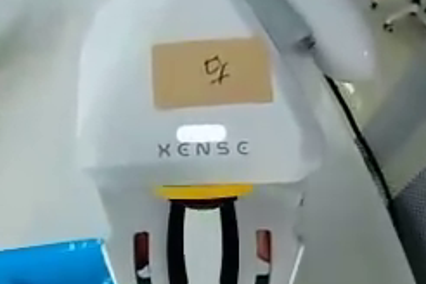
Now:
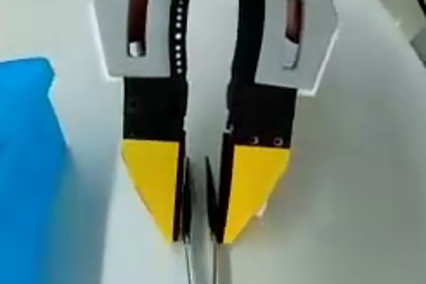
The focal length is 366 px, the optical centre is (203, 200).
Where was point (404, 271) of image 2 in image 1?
out of view
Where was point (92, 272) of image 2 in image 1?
out of view
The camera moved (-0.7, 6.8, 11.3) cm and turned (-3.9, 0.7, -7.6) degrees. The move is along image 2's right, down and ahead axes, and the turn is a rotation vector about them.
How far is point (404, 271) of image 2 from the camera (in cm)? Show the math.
Match in image 1: out of view, so can't triangulate
Estimated depth: about 15.2 cm
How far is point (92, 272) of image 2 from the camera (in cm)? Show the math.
Match in image 1: out of view, so can't triangulate
Estimated depth: about 15.2 cm
